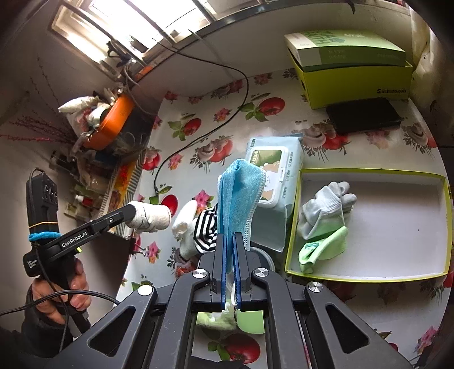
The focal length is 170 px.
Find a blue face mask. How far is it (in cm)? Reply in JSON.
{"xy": [241, 183], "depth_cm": 12.1}
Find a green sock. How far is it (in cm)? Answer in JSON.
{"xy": [322, 249], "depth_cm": 16.5}
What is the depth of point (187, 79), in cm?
47.6
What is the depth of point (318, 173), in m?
0.238
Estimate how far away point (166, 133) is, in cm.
51.7
